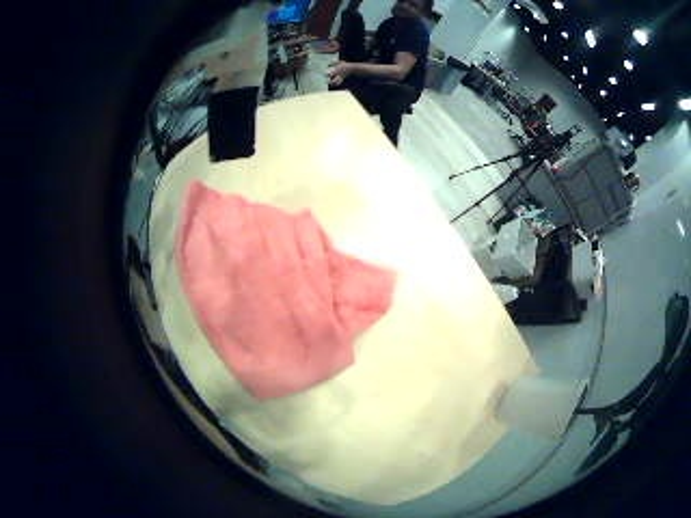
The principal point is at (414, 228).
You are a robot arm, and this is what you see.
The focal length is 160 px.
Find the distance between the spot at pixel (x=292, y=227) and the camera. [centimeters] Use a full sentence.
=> Seen from the camera, the spot at pixel (x=292, y=227) lies at a depth of 20.5 cm.
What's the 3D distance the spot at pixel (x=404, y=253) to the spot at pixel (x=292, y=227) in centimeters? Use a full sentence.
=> Measured point to point, the spot at pixel (x=404, y=253) and the spot at pixel (x=292, y=227) are 20.1 cm apart.
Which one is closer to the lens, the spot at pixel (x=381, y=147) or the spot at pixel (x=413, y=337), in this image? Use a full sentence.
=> The nearer to the camera, of the spot at pixel (x=381, y=147) and the spot at pixel (x=413, y=337), is the spot at pixel (x=413, y=337).
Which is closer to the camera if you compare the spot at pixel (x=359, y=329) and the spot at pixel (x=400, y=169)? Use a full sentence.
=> From the camera's viewpoint, the closer of the spot at pixel (x=359, y=329) and the spot at pixel (x=400, y=169) is the spot at pixel (x=359, y=329).
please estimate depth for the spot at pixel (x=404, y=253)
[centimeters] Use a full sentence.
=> In camera coordinates, the spot at pixel (x=404, y=253) has a depth of 31.2 cm.
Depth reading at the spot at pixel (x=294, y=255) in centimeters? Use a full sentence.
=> From the viewpoint of this photo, the spot at pixel (x=294, y=255) is 18.6 cm away.
